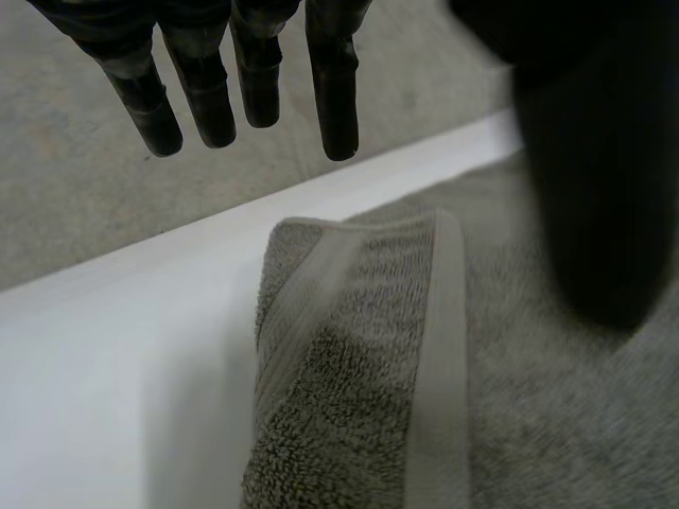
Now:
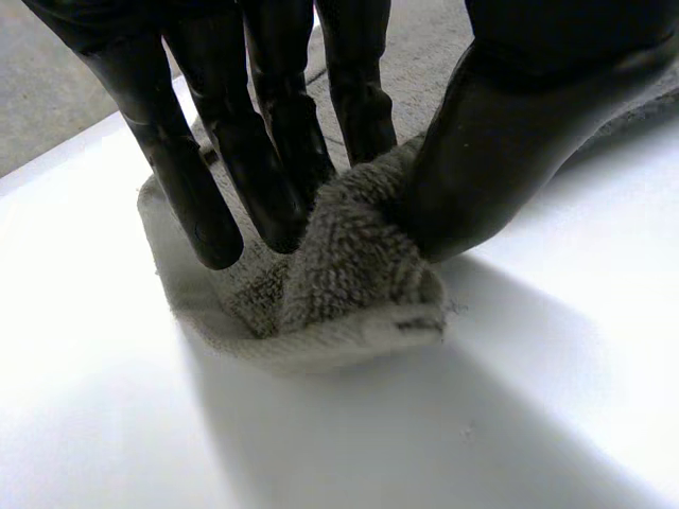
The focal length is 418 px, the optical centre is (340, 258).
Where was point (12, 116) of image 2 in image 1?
[9, 240]
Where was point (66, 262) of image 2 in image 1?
out of view
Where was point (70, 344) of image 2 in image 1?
out of view
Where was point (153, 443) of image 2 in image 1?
out of view
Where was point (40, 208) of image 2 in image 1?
out of view
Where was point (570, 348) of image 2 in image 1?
out of view
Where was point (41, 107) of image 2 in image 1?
[44, 235]
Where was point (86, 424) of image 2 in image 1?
out of view
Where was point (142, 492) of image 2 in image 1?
out of view
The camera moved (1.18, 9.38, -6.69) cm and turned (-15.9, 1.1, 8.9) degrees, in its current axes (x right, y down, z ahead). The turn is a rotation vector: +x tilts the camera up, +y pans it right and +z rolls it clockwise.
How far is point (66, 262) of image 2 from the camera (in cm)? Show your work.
Same point in image 1: out of view, so can't triangulate
Depth by eye: about 25.1 cm
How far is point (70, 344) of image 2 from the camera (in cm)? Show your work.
Same point in image 1: out of view, so can't triangulate
Depth by eye: about 18.4 cm
